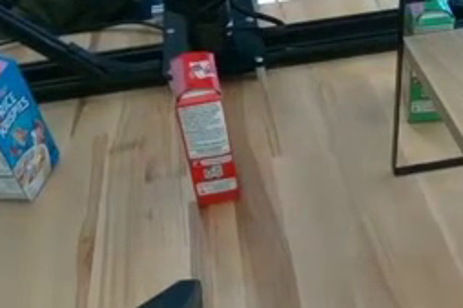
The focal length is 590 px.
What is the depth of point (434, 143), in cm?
61.7
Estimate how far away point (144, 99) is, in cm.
72.0
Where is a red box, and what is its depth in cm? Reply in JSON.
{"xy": [195, 88], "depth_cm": 49.5}
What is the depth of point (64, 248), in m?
0.546
